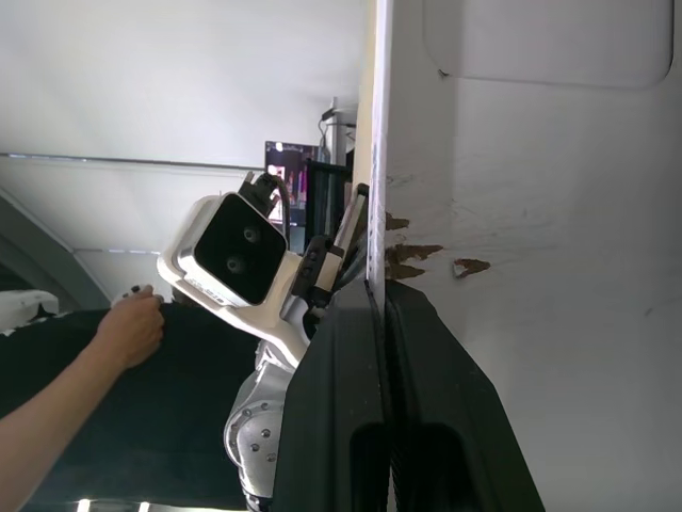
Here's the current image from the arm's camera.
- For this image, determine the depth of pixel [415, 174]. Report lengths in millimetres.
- 115 mm
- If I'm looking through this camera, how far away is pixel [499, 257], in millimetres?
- 116 mm
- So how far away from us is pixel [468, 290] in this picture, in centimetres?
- 11.6 cm
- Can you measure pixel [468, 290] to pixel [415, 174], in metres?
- 0.035 m
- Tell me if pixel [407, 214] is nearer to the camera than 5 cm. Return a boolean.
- false
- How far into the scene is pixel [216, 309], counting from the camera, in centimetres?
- 19.1 cm
